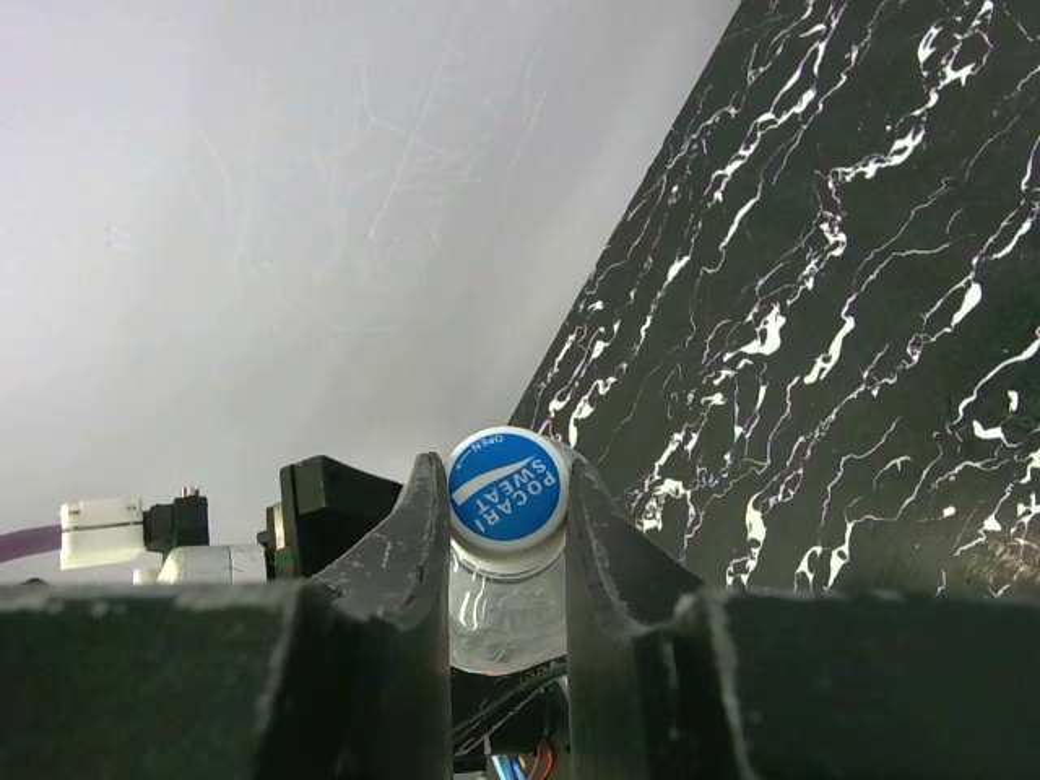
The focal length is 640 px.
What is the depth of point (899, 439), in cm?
38.1
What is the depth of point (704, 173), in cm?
57.0
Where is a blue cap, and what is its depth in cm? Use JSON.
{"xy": [507, 472], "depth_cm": 13.9}
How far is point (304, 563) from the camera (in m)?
0.22
